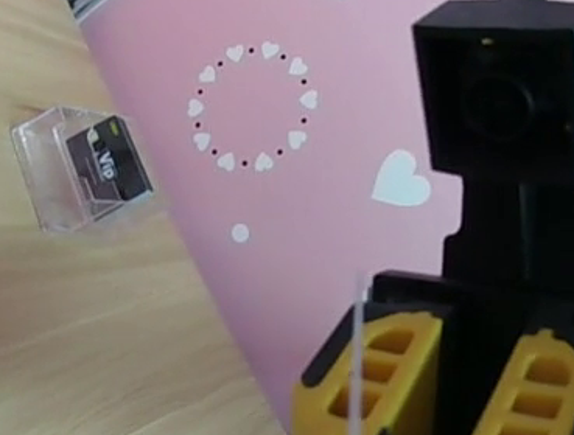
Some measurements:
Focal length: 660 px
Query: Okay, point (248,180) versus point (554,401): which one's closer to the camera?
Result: Point (554,401)
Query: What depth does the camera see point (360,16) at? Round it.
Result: 31 inches
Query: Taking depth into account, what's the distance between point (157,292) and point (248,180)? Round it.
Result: 9 inches
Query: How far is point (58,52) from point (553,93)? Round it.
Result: 26 inches
